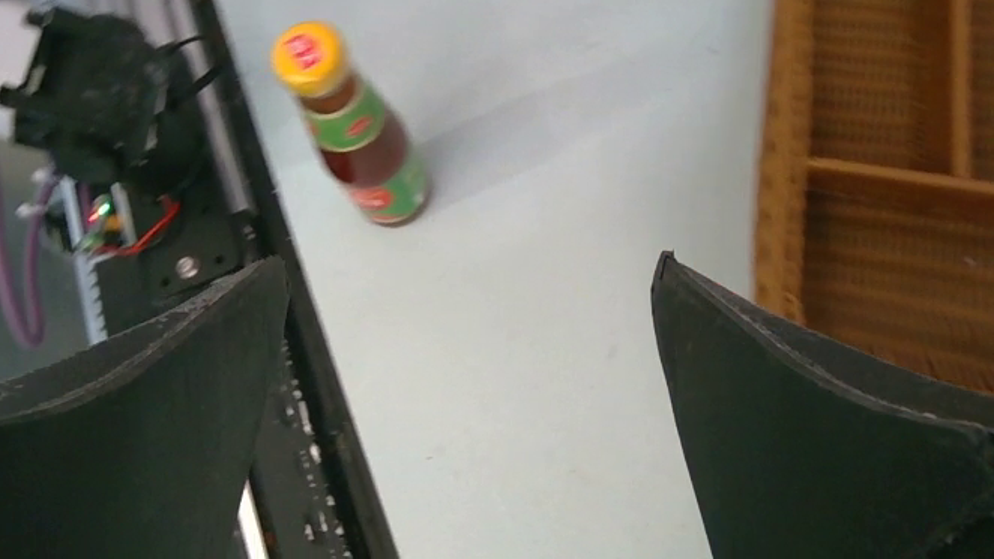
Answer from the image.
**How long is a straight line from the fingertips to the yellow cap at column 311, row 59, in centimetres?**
about 17 centimetres

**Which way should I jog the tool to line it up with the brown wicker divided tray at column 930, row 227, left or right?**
right

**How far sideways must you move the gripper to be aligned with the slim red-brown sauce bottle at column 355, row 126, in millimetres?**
left 57 millimetres

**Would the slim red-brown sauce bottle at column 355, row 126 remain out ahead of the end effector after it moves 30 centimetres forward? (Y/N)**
N

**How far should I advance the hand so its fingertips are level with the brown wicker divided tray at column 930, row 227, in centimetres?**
about 16 centimetres

